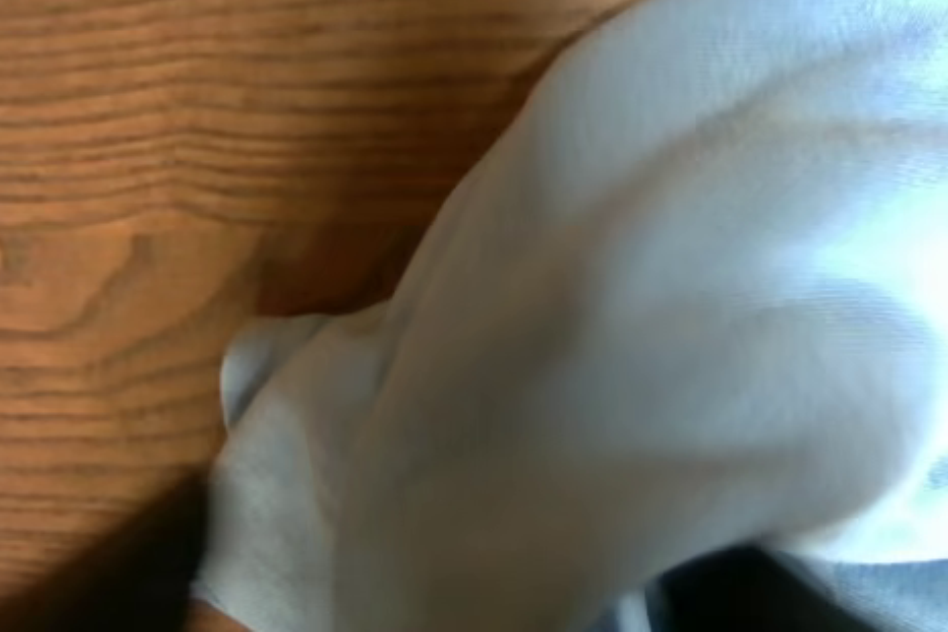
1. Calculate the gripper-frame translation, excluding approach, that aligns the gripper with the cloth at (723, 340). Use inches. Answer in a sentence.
Correction is 1.7 inches right and 0.8 inches up.
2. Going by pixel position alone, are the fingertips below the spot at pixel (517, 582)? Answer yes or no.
No.
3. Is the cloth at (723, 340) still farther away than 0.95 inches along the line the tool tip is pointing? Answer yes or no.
no
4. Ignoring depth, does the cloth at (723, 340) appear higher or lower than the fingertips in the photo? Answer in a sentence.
In the photo, the cloth at (723, 340) appears higher than the fingertips.
